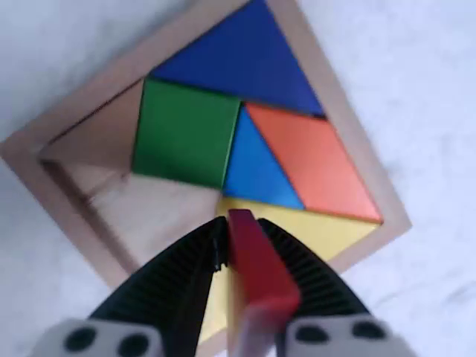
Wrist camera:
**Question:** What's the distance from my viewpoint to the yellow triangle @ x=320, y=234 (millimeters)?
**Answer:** 161 mm

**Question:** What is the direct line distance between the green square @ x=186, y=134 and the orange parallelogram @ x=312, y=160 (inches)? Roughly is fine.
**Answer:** 2 in

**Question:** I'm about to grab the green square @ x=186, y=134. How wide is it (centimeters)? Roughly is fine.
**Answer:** 4 cm

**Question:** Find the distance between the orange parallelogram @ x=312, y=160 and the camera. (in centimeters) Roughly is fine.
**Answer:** 15 cm

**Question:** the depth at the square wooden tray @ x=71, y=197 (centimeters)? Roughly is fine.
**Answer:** 14 cm

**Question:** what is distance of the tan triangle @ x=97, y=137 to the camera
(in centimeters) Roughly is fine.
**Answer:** 14 cm

